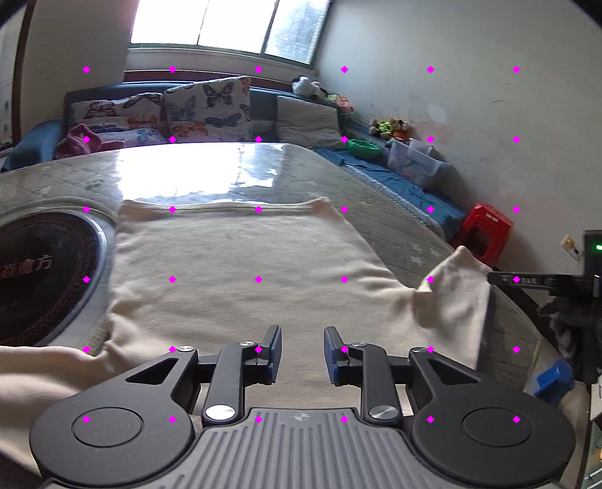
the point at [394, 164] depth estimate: 1.93 m
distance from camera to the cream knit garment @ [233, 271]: 0.25 m
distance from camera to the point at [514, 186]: 1.45 m
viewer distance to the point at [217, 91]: 1.49 m
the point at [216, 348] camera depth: 0.18 m
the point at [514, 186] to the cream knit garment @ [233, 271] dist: 2.00 m
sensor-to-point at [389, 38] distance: 1.77 m
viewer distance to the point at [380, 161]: 2.05 m
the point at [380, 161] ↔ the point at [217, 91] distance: 1.32 m
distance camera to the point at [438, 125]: 1.77 m
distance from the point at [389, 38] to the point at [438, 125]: 0.96 m
